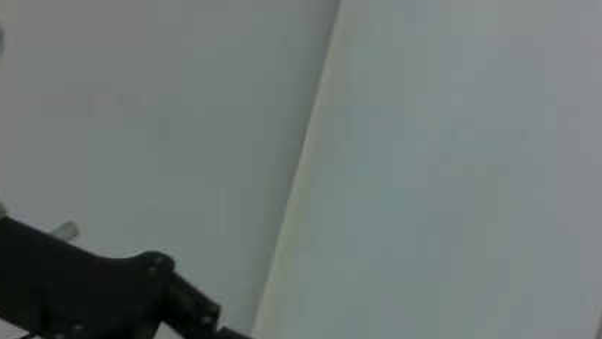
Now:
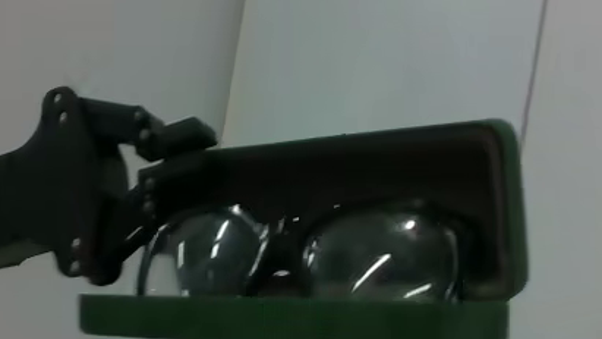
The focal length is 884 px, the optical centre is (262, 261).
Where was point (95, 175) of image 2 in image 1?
moved
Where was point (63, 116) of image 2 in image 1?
moved
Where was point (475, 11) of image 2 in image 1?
out of view
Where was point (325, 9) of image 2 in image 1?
out of view
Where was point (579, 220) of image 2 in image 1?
out of view
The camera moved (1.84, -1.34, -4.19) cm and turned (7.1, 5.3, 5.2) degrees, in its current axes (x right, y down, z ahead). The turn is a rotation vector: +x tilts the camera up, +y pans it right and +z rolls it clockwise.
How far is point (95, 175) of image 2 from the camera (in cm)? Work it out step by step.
Same point in image 1: it moved, so can't triangulate
Estimated depth ≈ 38.7 cm
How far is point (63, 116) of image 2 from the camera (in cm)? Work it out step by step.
Same point in image 1: it moved, so can't triangulate
Estimated depth ≈ 39.5 cm
